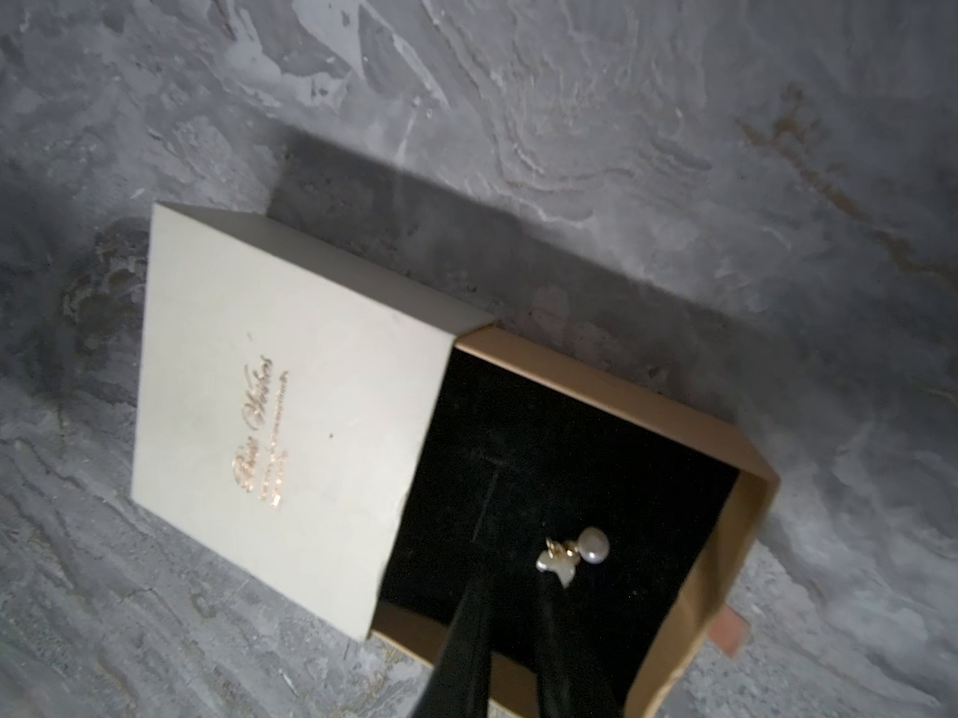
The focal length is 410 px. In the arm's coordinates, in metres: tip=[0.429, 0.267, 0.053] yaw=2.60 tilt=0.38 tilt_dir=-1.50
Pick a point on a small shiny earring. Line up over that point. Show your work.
Small shiny earring: at (558, 561)
Where the gripper would land: (540, 534)
Error right in the image ≈ 0.006 m
Error up in the image ≈ -0.004 m
Image right, in the arm's axes = (cos(yaw), sin(yaw)) = (cos(2.60), sin(2.60)) = (-0.857, 0.516)
Image up, in the arm's axes = (-sin(yaw), cos(yaw)) = (-0.516, -0.857)
Move = error right × image right + error up × image up = 0.006 × (-0.857, 0.516) + (-0.004) × (-0.516, -0.857) = (-0.003, 0.007) m
New position = tip + move = (0.429, 0.267) + (-0.003, 0.007) = (0.426, 0.274) m
Distance to move = √((-0.003)² + 0.007²) = 0.008 m
Lined up to begin with (within 0.02 m)? 0.008 < 0.02, so yes
